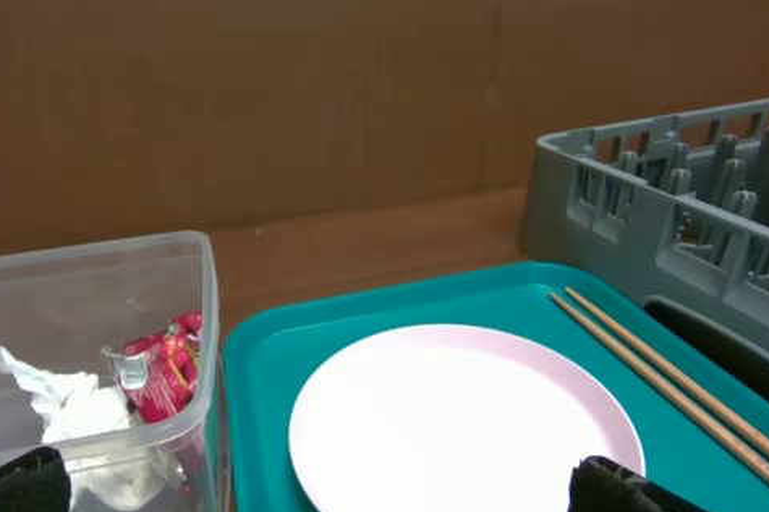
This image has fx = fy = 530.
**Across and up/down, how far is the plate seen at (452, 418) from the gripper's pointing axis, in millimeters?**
Right by 78 mm / down by 134 mm

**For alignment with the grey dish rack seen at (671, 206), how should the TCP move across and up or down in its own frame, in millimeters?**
Right by 233 mm / down by 30 mm

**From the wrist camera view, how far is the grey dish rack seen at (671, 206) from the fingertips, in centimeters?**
Roughly 35.6 cm

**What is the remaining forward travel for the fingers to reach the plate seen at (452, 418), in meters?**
Roughly 0.178 m

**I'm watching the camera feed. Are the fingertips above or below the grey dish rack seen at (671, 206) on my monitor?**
Below

